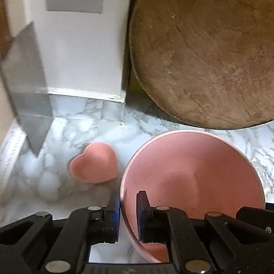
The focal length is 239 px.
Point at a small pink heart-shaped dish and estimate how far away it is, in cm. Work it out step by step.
Position in the image: (94, 166)
Edge pixels: (69, 169), (117, 157)
Apparent span = sqrt((117 - 69)**2 + (169 - 157)**2) = 49 px
Physical span ~ 7.6 cm
Depth = focal length * physical span / apparent span = 239 * 7.6 / 49 = 37.1 cm
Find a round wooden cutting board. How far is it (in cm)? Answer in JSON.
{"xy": [239, 33], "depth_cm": 27.6}
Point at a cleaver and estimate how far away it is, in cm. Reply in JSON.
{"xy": [26, 77], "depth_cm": 29.4}
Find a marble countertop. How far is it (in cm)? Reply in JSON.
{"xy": [54, 170], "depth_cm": 36.0}
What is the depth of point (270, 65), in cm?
31.6
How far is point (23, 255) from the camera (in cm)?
6.3
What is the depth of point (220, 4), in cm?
24.4
